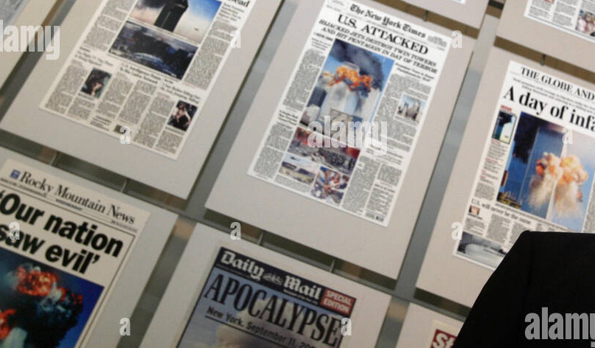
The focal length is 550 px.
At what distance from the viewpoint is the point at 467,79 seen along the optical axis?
8.42ft

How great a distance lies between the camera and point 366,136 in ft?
7.78

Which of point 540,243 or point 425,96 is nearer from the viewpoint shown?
point 540,243

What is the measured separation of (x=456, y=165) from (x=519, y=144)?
1.01 feet

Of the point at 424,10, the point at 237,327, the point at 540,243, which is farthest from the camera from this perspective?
the point at 424,10

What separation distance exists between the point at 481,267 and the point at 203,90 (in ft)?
4.62

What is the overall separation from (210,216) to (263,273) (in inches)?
13.3

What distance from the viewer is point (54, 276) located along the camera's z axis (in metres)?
2.22

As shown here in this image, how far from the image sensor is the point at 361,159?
235 centimetres

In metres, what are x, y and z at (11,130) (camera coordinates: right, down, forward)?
(-1.17, -0.18, 2.38)

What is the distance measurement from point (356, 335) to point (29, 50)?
1.87 metres

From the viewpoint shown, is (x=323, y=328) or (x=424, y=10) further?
(x=424, y=10)

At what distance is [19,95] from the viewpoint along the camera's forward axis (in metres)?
2.42

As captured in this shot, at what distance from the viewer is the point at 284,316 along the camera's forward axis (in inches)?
85.6

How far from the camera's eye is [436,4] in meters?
2.59

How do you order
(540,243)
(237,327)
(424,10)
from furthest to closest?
1. (424,10)
2. (237,327)
3. (540,243)

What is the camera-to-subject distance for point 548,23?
8.51 feet

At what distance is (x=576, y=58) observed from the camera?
2540 mm

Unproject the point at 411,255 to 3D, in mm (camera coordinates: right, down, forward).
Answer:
(484, 346, 2300)

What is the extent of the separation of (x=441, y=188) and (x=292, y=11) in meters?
1.11

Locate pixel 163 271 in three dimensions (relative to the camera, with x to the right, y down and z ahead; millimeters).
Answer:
(-541, 398, 2296)

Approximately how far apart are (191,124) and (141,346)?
0.91 meters
